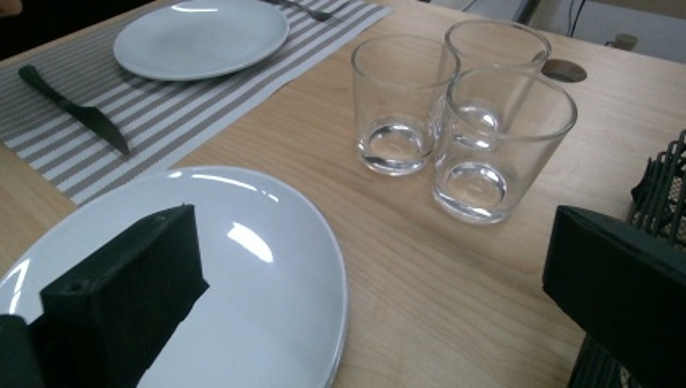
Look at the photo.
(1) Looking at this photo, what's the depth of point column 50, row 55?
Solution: I'd say 423 millimetres.
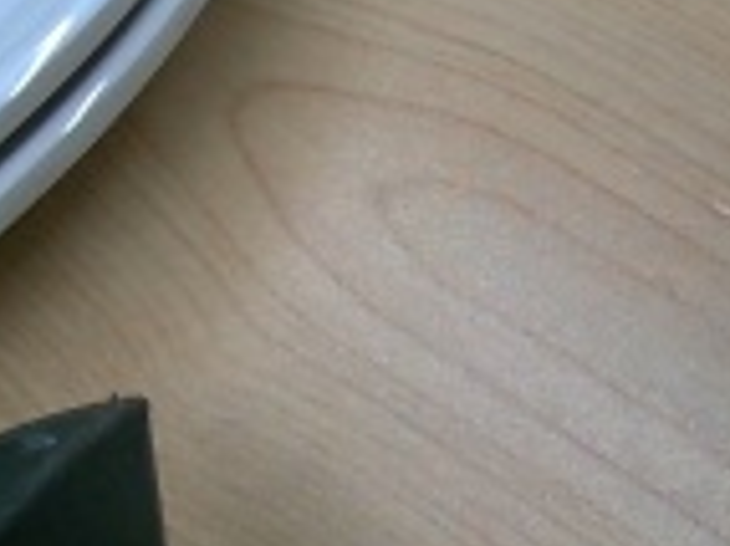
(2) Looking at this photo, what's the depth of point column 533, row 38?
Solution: I'd say 128 millimetres.
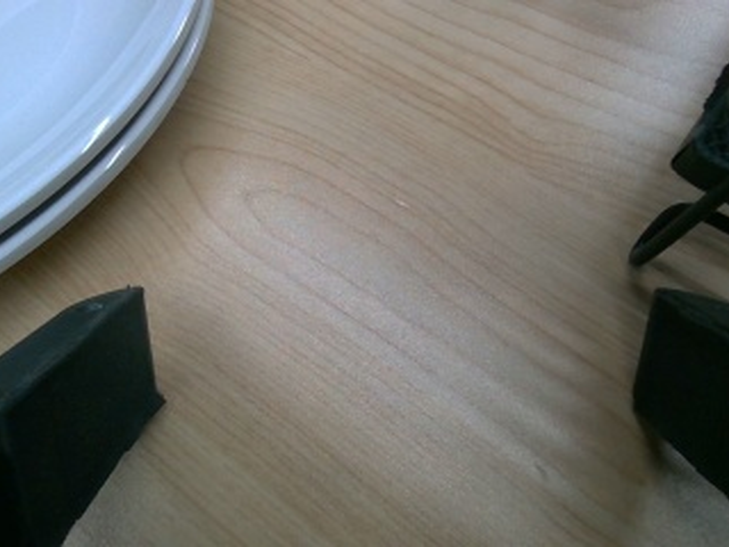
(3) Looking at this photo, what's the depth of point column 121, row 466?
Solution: I'd say 89 millimetres.
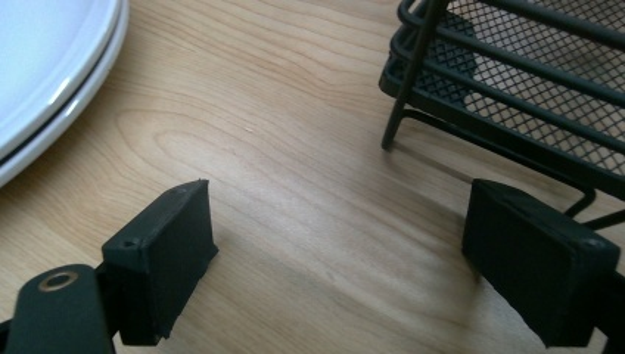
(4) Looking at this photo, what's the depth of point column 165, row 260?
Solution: I'd say 65 millimetres.
